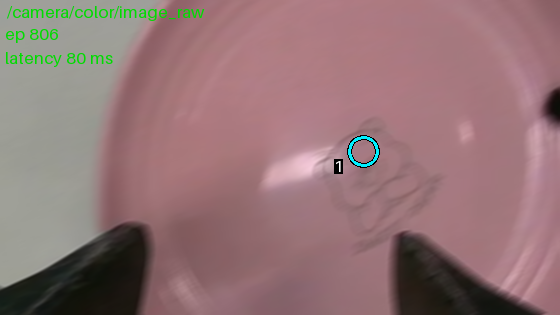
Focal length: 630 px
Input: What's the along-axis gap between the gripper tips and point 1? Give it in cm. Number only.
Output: 7.7
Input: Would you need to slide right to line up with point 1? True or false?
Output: True.
